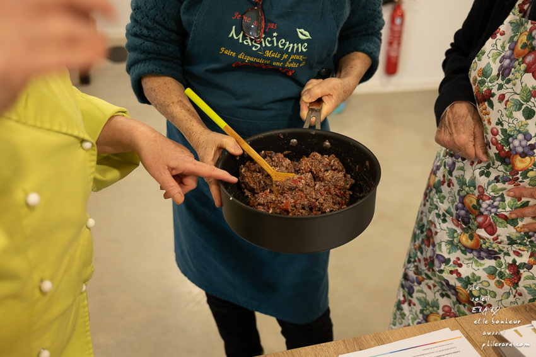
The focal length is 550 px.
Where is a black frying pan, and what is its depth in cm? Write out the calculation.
Position in the image: (304, 225)
Edge pixels: (223, 211), (379, 176)
Span in the image = sqrt((379 - 223)^2 + (211 - 176)^2) = 160 px
Real span: about 26.1 cm
Distance = focal length * real span / span in the image = 550 * 26.1 / 160 = 89.7 cm
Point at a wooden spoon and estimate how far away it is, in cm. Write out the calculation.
Position in the image: (237, 137)
Edge pixels: (185, 90), (284, 180)
Span in the image = sqrt((284 - 185)^2 + (180 - 90)^2) = 134 px
Real span: about 24.9 cm
Distance = focal length * real span / span in the image = 550 * 24.9 / 134 = 102.2 cm
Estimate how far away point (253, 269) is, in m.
1.31
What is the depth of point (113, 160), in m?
1.04
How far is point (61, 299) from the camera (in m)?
0.79
